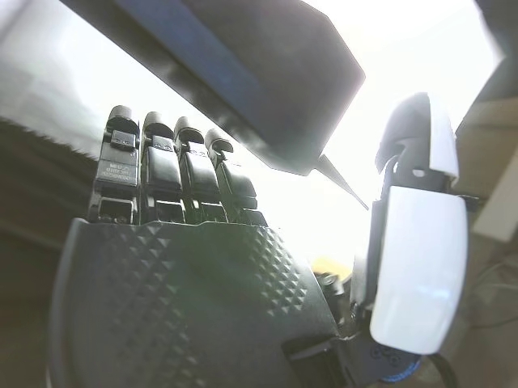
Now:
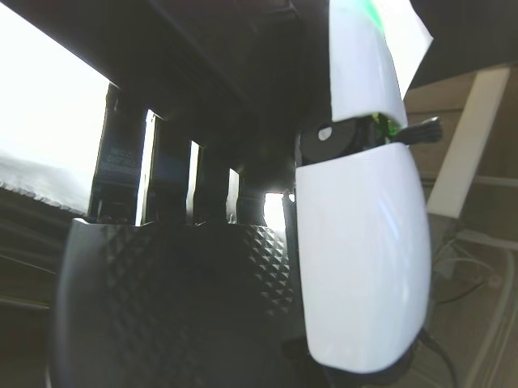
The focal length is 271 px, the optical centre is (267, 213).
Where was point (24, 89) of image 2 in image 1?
[140, 89]
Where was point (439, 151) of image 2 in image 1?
[497, 169]
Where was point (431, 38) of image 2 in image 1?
[504, 56]
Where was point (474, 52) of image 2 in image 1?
out of view
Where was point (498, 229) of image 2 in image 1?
out of view
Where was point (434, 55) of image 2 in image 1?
[504, 73]
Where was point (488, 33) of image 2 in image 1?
out of view
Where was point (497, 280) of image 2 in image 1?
out of view
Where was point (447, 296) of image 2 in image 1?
[483, 321]
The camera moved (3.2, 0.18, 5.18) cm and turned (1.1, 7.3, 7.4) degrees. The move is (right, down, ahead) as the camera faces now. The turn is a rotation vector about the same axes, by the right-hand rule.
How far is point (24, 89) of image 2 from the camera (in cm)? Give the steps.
Match in image 1: (140, 89)
Lens distortion: too large to triangulate
Estimated depth ≈ 28.5 cm
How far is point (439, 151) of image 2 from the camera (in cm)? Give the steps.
Match in image 1: (497, 169)
Lens distortion: too large to triangulate
Estimated depth ≈ 186.8 cm
